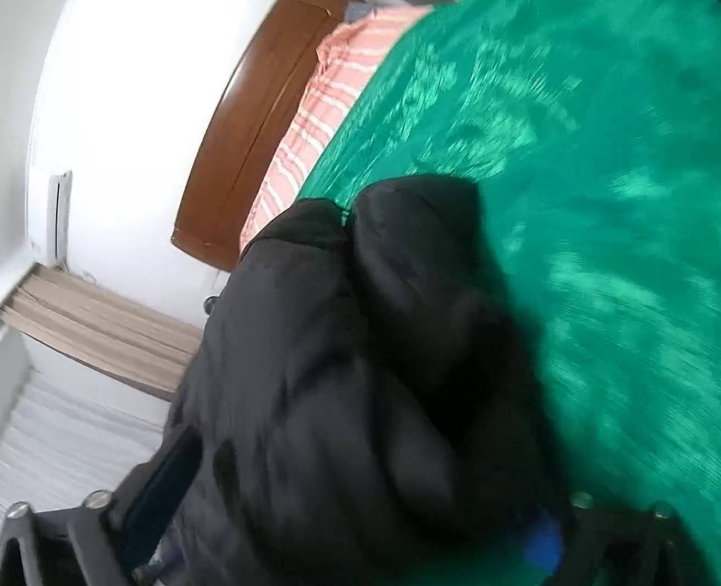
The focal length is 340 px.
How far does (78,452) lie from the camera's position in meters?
1.72

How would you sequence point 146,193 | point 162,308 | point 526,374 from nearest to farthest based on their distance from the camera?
point 526,374 → point 146,193 → point 162,308

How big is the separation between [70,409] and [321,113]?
284.5 centimetres

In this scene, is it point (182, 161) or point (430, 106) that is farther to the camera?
point (182, 161)

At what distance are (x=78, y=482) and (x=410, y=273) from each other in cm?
295.5

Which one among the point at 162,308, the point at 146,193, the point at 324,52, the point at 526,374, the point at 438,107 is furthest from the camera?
the point at 162,308

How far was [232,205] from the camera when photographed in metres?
1.81

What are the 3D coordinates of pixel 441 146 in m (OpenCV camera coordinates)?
(0.068, -0.122, 0.256)

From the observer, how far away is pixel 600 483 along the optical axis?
2.62 inches

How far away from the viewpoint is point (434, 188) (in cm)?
17.1

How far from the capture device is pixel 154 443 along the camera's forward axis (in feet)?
6.94

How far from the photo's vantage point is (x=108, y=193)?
171.7 centimetres

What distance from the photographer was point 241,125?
1.55 meters

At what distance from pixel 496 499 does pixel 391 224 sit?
0.11 metres

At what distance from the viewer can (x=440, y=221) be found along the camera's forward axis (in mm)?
150

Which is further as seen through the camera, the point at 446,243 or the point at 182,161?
the point at 182,161

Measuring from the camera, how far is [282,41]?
1318 millimetres

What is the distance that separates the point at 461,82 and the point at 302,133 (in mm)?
1279

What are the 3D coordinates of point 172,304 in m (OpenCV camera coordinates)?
(-1.428, 0.064, 2.286)

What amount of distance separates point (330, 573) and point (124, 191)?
7.791ft

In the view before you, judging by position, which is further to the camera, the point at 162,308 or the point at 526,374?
the point at 162,308

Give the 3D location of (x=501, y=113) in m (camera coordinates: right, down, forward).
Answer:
(0.093, -0.120, 0.185)

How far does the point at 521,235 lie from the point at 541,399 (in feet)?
0.25
